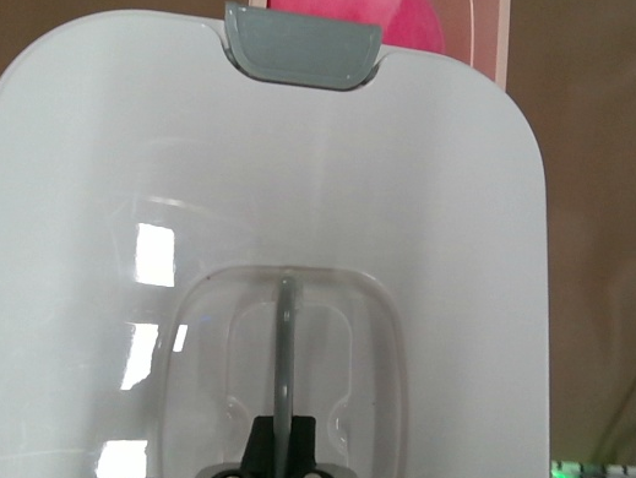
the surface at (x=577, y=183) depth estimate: 63.5 cm
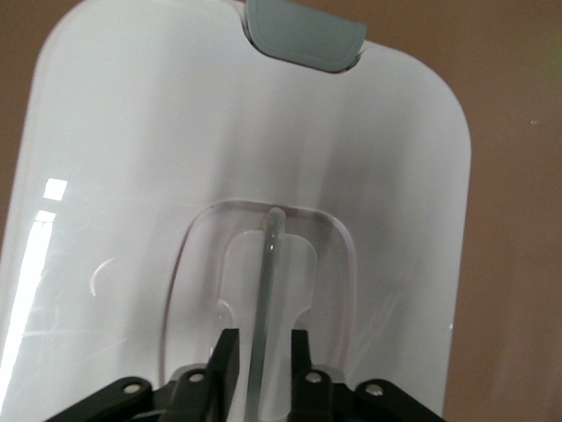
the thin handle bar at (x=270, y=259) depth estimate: 19.9 cm
